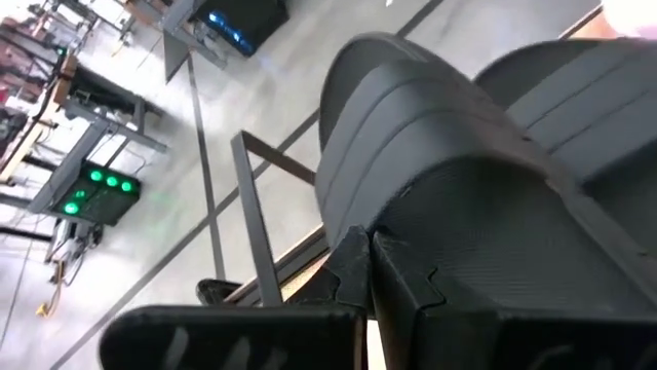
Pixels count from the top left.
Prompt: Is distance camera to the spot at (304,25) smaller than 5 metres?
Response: yes

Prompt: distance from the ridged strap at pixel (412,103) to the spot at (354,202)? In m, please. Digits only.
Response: 0.040

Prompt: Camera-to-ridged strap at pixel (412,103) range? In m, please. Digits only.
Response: 0.116

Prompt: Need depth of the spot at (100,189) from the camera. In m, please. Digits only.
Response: 2.626

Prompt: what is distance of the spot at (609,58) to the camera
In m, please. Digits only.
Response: 0.170

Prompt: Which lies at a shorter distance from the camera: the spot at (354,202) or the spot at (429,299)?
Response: spot at (429,299)

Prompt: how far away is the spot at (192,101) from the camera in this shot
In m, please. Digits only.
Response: 2.858

